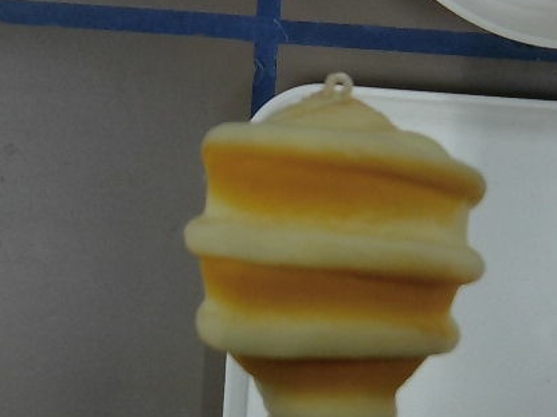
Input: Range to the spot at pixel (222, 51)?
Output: Relative to the camera, the spot at pixel (222, 51) sits at a depth of 26.5cm.
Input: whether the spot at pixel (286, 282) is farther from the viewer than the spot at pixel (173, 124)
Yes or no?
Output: No
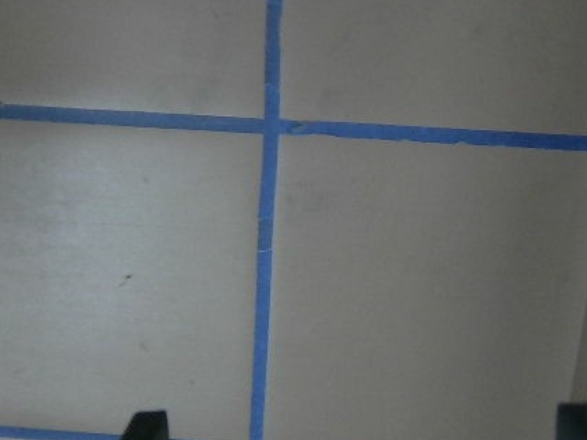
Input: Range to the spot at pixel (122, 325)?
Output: Relative to the camera, the spot at pixel (122, 325) sits at a depth of 45.5cm.
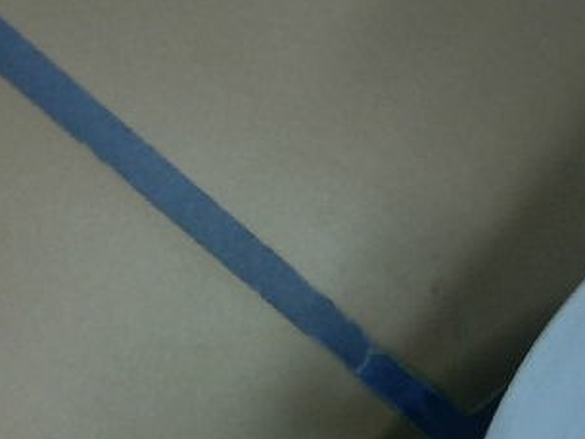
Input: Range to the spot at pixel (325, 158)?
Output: Relative to the camera, the spot at pixel (325, 158) sits at a depth of 19.9cm.
